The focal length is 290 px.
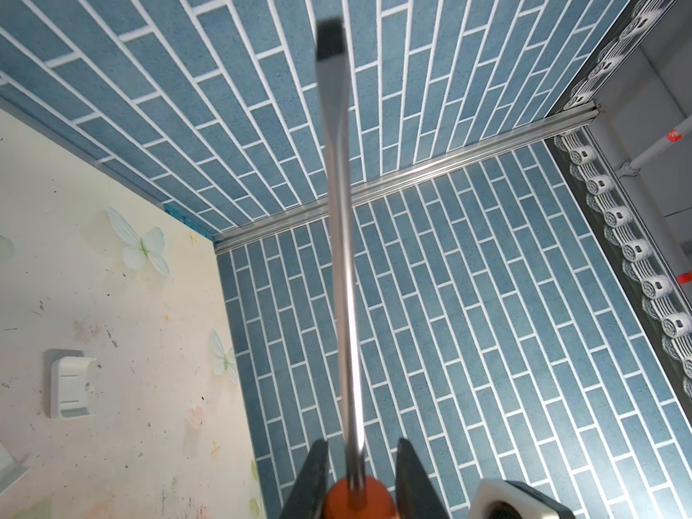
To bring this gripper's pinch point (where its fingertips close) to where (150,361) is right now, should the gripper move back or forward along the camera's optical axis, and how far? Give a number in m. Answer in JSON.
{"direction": "forward", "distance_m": 0.305}

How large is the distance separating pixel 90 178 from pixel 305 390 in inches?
19.58

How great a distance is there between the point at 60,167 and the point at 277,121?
10.76 inches

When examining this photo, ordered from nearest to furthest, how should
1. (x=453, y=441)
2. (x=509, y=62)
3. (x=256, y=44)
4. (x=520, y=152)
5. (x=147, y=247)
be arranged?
(x=256, y=44) → (x=147, y=247) → (x=509, y=62) → (x=453, y=441) → (x=520, y=152)

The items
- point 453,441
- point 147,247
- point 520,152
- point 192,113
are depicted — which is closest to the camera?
point 192,113

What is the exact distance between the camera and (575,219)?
648mm

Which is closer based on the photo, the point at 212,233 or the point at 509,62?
the point at 509,62

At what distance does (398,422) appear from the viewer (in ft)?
1.912

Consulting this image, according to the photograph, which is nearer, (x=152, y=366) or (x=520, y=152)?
(x=152, y=366)

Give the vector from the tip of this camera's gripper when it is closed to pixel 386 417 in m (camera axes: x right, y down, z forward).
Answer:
(0.082, 0.255, 0.499)

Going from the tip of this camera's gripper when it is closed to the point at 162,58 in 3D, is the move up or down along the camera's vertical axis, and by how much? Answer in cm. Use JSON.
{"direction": "up", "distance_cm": 27.1}

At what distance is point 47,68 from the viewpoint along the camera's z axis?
34.3cm

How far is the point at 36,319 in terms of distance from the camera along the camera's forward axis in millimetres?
284

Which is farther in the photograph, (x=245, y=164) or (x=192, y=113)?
(x=245, y=164)

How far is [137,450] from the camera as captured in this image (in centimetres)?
33.0

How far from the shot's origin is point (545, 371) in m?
0.570

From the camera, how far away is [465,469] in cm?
54.2

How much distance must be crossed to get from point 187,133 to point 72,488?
0.415m

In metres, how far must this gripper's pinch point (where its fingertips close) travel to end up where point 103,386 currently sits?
0.361

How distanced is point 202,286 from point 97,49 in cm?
35.4

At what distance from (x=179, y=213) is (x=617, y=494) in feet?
3.289

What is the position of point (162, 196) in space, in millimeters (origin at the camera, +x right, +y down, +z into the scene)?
(-334, -104, 559)

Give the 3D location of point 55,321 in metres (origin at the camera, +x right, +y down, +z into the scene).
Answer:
(-0.289, 0.058, 0.301)

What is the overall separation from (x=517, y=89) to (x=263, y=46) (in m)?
0.482

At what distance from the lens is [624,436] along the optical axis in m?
0.522

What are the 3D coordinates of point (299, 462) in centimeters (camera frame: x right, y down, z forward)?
(-9.7, 40.3, 59.3)

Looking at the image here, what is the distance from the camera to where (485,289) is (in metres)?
0.630
